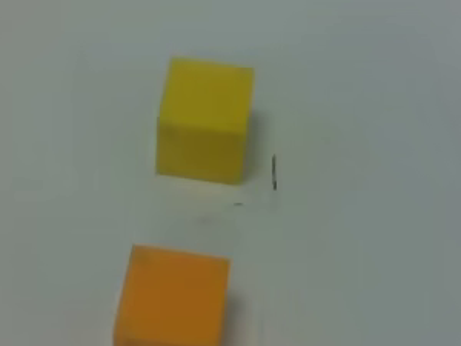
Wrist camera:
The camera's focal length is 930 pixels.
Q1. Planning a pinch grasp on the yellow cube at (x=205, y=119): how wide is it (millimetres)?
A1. Approximately 41 mm

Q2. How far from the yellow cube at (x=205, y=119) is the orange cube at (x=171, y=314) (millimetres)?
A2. Approximately 100 mm

